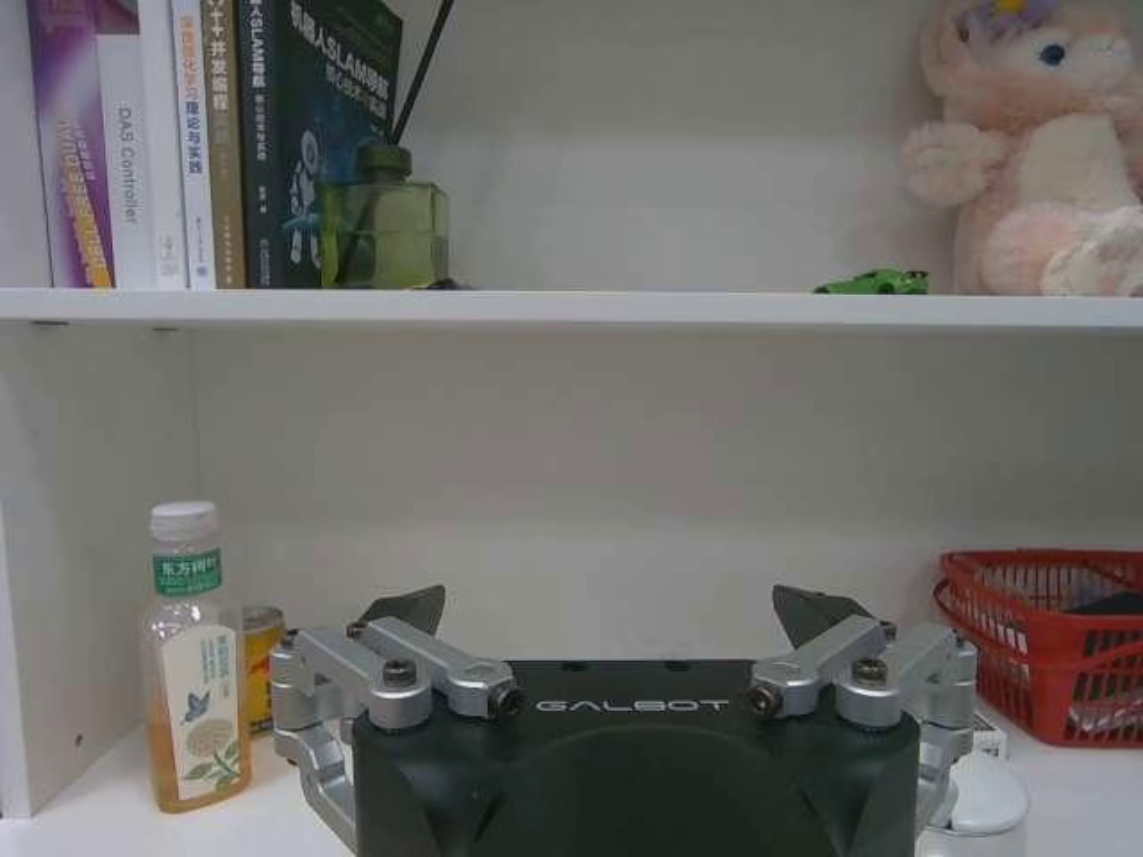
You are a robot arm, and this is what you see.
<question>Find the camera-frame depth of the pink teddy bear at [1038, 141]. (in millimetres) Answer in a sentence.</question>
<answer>In this image, the depth of the pink teddy bear at [1038, 141] is roughly 557 millimetres.</answer>
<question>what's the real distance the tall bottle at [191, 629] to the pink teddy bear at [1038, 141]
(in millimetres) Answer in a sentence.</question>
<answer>The tall bottle at [191, 629] and the pink teddy bear at [1038, 141] are 728 millimetres apart.</answer>
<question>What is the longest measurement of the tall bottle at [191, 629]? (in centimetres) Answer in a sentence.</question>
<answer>Measured end to end, the tall bottle at [191, 629] is approximately 20.7 centimetres.</answer>
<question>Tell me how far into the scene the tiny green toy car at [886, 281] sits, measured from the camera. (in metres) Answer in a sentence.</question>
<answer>The estimated depth of the tiny green toy car at [886, 281] from the camera is 0.498 metres.</answer>
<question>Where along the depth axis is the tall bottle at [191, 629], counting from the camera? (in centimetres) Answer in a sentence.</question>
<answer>The distance from the camera to the tall bottle at [191, 629] is 46.2 centimetres.</answer>
